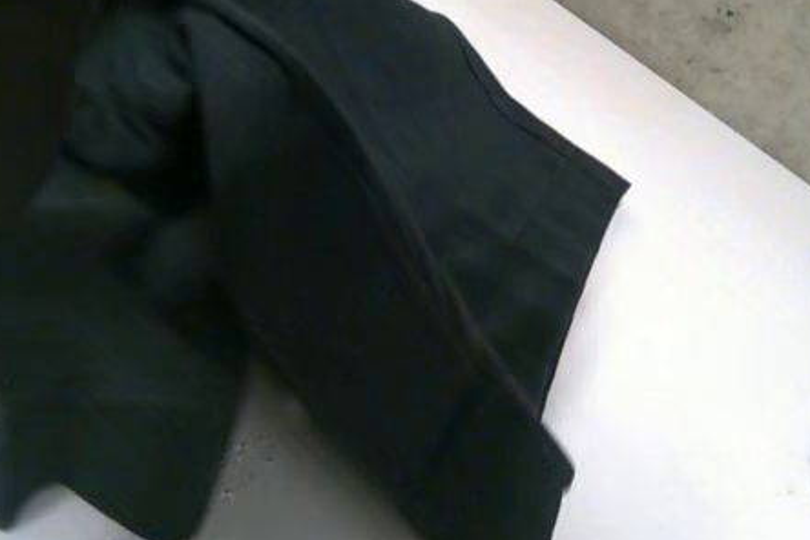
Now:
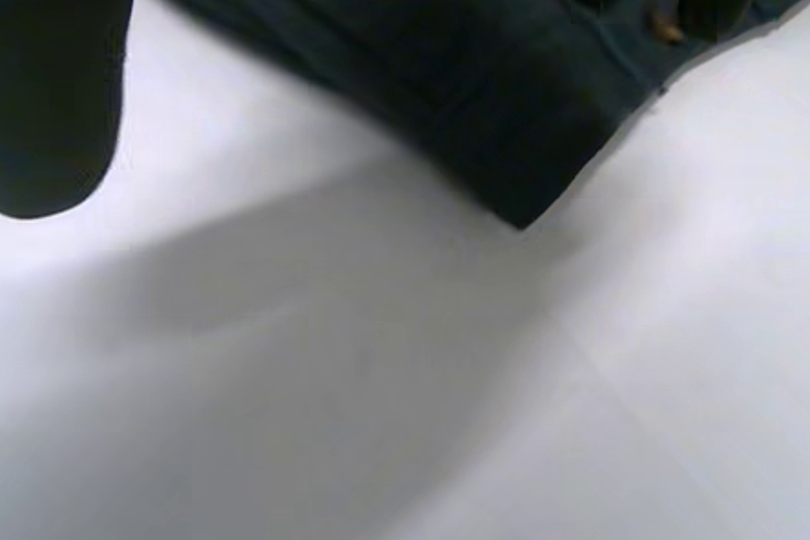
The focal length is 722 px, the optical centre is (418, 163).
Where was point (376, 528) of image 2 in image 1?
out of view
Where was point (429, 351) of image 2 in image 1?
out of view
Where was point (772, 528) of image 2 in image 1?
out of view
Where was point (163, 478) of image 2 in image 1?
out of view
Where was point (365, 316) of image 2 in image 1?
out of view
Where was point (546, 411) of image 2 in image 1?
out of view
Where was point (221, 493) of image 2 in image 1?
out of view
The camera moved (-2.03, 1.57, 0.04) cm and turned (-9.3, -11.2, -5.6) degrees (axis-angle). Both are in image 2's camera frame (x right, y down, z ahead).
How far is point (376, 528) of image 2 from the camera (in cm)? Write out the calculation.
In image 1: out of view, so can't triangulate
Depth ≈ 15.9 cm
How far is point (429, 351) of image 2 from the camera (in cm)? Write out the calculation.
In image 1: out of view, so can't triangulate
Depth ≈ 18.4 cm
